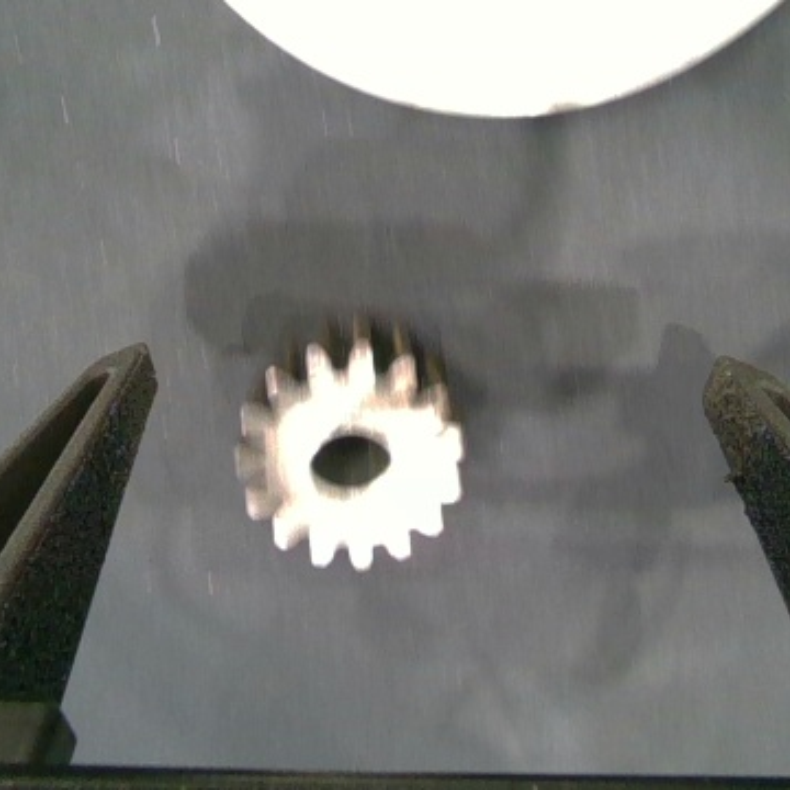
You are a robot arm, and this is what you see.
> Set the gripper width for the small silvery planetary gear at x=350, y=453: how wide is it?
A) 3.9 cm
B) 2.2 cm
A
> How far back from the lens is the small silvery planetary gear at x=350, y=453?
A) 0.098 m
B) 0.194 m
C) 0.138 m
C
